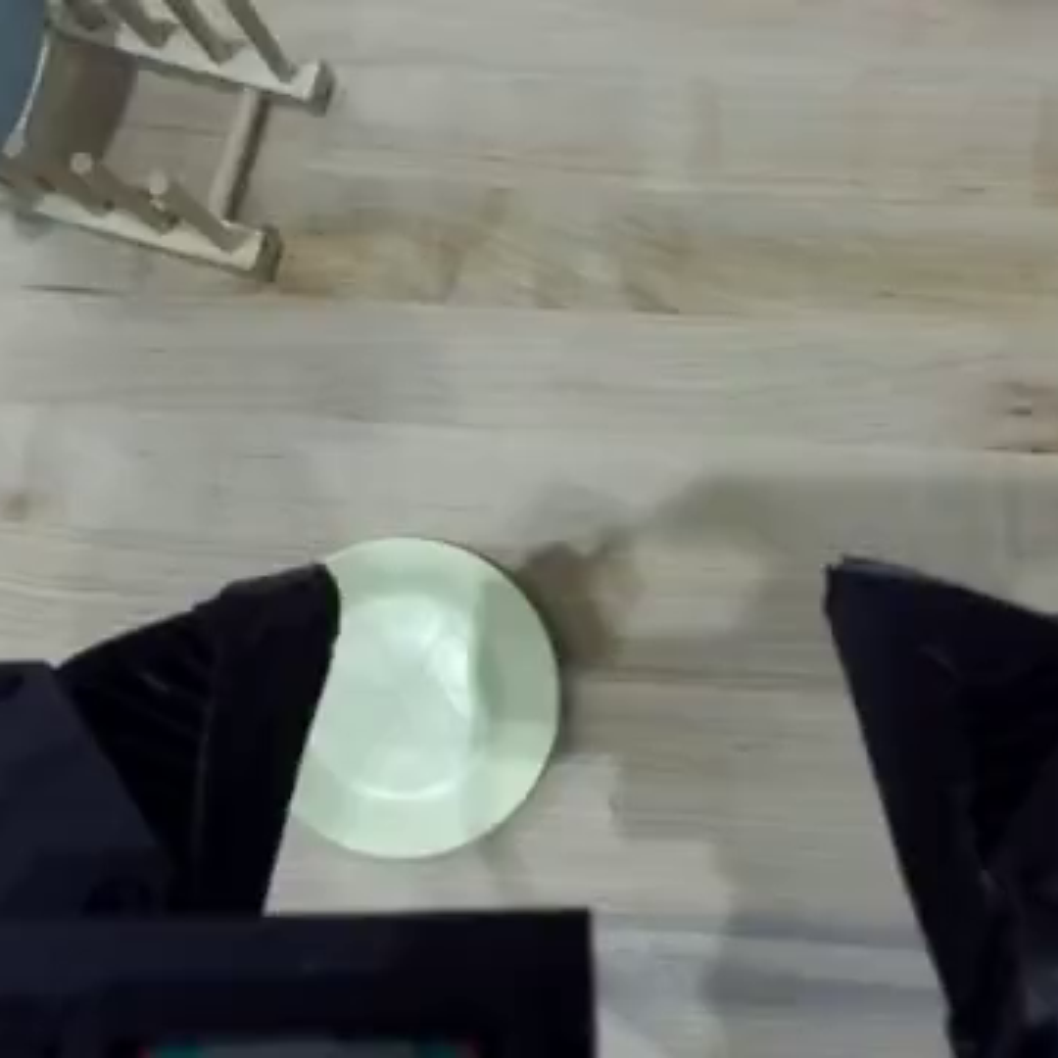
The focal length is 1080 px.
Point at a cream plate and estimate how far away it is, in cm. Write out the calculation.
Position in the image: (439, 703)
Opposite edges: (412, 855), (456, 546)
Apparent size = √((456 − 412)² + (855 − 546)²) = 312 px
True size ≈ 11.2 cm
Distance = focal length × true size / apparent size = 1080 × 11.2 / 312 = 38.8 cm
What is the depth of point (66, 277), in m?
0.414
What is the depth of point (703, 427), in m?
0.397
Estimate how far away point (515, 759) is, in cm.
38.5
